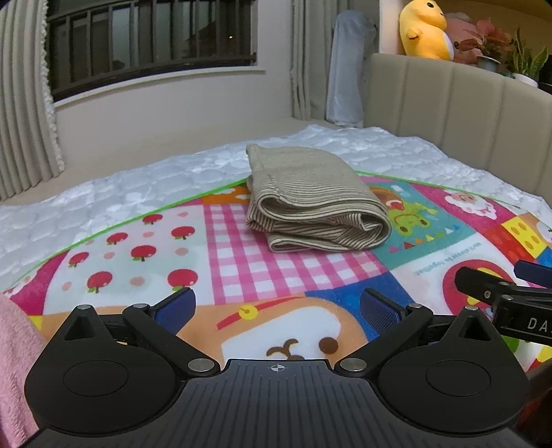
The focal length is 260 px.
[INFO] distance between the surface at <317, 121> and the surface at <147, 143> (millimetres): 1078
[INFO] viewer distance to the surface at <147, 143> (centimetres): 126.3
